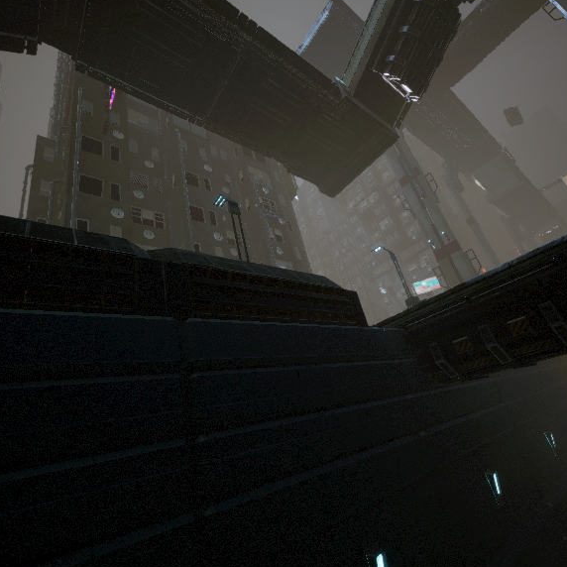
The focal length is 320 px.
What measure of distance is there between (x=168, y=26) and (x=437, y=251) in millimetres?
26473

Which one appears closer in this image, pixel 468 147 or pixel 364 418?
pixel 364 418

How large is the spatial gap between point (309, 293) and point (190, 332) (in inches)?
156

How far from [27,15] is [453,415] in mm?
20716

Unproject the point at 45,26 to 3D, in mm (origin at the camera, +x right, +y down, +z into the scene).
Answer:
(-9998, -10742, 13407)

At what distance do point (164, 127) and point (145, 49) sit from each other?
10966 mm

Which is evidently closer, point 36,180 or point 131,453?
point 131,453

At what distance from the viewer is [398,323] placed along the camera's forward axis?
32.4 feet

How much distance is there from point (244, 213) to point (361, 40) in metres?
13.2

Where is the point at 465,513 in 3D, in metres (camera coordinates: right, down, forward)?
(4.47, 5.69, 7.74)

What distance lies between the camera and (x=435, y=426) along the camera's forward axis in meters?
8.57

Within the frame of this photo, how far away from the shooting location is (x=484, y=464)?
9.33 meters

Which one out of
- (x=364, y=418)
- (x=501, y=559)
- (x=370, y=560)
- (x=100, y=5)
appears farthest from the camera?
(x=100, y=5)

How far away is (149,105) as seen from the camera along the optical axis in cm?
2521

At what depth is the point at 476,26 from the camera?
105ft

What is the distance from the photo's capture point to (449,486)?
7869 millimetres

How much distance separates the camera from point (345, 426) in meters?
6.38

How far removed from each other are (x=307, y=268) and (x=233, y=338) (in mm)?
22411

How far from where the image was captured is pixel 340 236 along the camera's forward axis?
6534 cm

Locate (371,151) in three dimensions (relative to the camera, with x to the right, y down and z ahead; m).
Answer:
(5.87, -8.87, 21.85)

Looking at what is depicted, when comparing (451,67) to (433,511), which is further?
(451,67)

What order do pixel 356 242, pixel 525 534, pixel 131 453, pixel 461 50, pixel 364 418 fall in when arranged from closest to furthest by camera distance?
pixel 131 453, pixel 364 418, pixel 525 534, pixel 461 50, pixel 356 242

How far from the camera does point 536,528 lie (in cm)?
907
